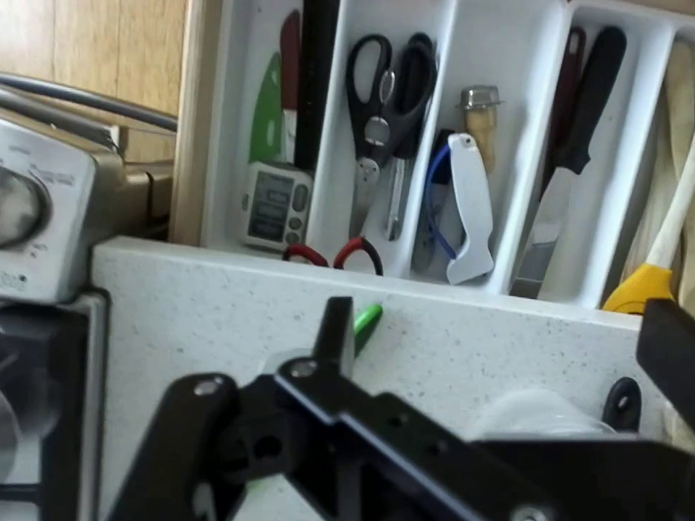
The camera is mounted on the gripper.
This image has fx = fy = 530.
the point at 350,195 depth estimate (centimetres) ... 52.2
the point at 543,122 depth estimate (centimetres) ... 47.9
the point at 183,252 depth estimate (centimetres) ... 40.2
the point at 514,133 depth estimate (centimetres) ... 50.0
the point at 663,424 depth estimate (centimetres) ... 39.7
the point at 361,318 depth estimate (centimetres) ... 38.3
